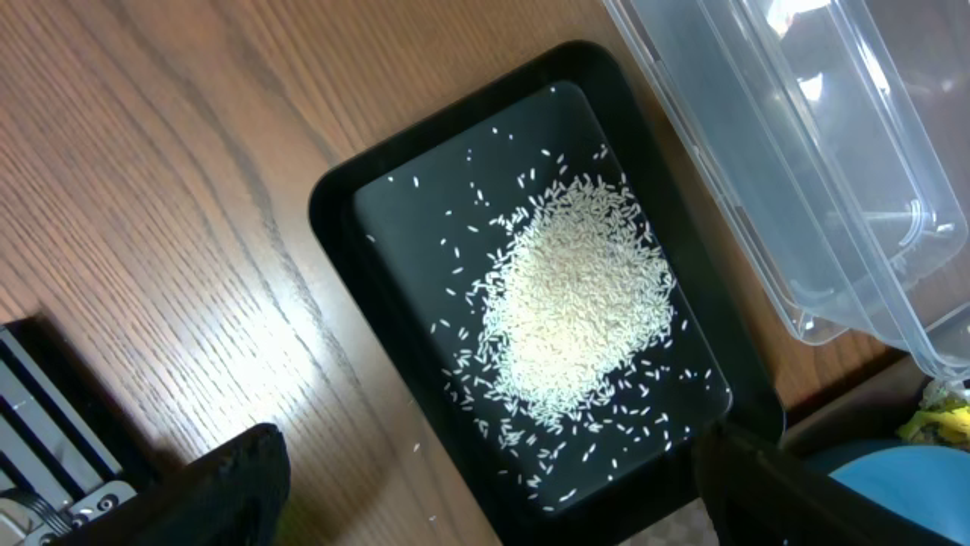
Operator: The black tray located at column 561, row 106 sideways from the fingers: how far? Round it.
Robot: Roughly 4 centimetres right.
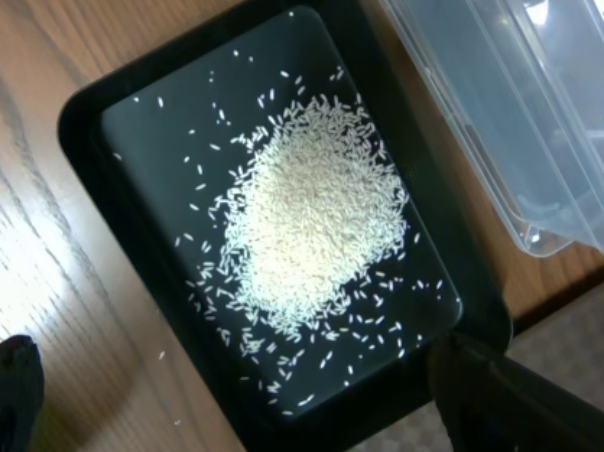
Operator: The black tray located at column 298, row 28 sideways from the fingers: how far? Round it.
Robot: Roughly 4 centimetres right.
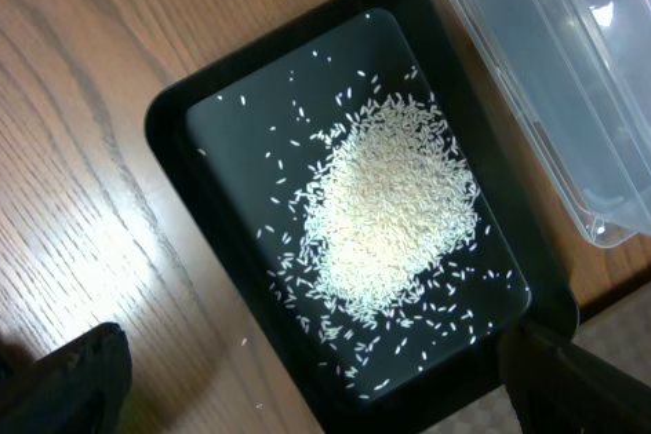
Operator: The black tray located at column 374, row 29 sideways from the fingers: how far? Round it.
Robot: Roughly 4 centimetres right.
